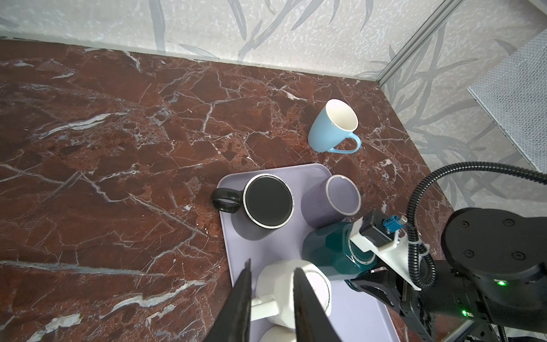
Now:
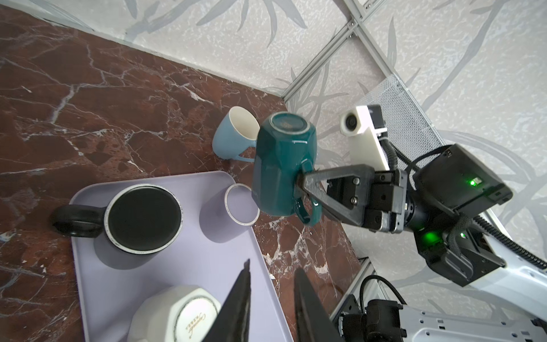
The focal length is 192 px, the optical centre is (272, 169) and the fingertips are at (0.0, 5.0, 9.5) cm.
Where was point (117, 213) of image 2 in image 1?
[250, 195]
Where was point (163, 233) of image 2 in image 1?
[282, 213]
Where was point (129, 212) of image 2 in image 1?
[258, 195]
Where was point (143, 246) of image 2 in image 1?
[269, 222]
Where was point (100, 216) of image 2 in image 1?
[239, 197]
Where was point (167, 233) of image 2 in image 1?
[284, 214]
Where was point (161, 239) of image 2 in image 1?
[281, 218]
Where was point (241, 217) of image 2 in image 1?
[342, 207]
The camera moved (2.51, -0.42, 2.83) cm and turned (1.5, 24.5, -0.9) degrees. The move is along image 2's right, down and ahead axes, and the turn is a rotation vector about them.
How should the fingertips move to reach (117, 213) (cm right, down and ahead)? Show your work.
Same point in image 1: (250, 195)
Lens distortion: small
With the camera's turn undone = (250, 195) rotated by (-1.5, -24.5, 0.9) degrees = (156, 204)
Shift in x = 156 - 117 = 39 px
Pixels from centre = 156 - 272 = -116 px
Depth = (focal length × move right - pixels from centre × move ahead) / shift = (192 × 2.51 - (-116) × 2.83) / 39 = (481.92 - (-328.28)) / 39 = 810.2 / 39 = 20.8 cm
Right of the camera ≈ -16.8 cm
Down from the camera ≈ 4.4 cm
From the fingertips = (right, down, depth) - fingertips = (-16.8, 4.4, 20.8) - (0.0, 5.0, 9.5) = (-16.8, -0.6, 11.3) cm
Between the fingers? no
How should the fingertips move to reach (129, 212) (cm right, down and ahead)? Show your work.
Same point in image 1: (258, 195)
Lens distortion: small
With the camera's turn undone = (258, 195) rotated by (-1.5, -24.5, 0.9) degrees = (166, 203)
Shift in x = 166 - 129 = 37 px
Pixels from centre = 166 - 272 = -106 px
Depth = (focal length × move right - pixels from centre × move ahead) / shift = (192 × 2.51 - (-106) × 2.83) / 37 = (481.92 - (-299.98)) / 37 = 781.9 / 37 = 21.1 cm
Right of the camera ≈ -15.7 cm
Down from the camera ≈ 4.4 cm
From the fingertips = (right, down, depth) - fingertips = (-15.7, 4.4, 21.1) - (0.0, 5.0, 9.5) = (-15.7, -0.6, 11.6) cm
Between the fingers? no
